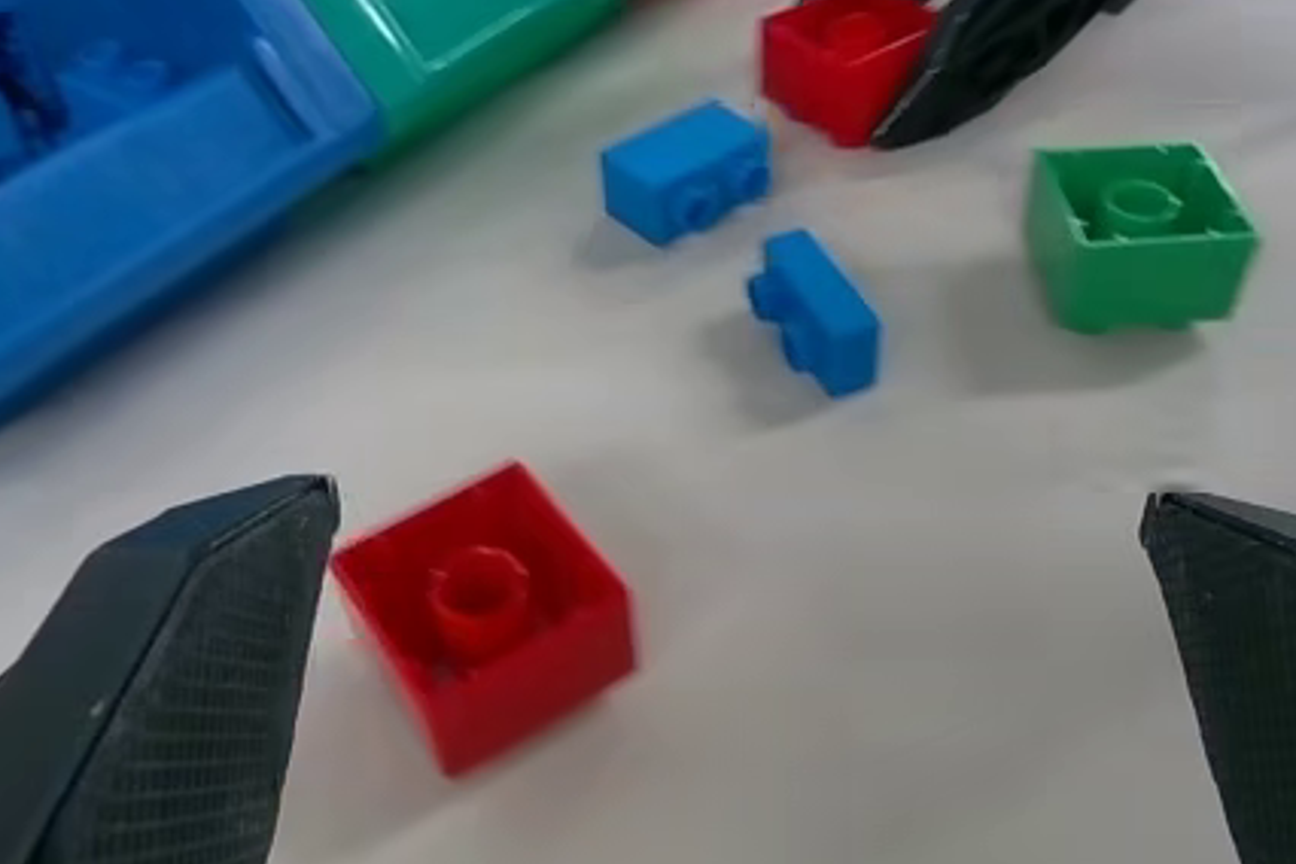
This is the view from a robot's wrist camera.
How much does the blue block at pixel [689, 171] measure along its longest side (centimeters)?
3.8 cm
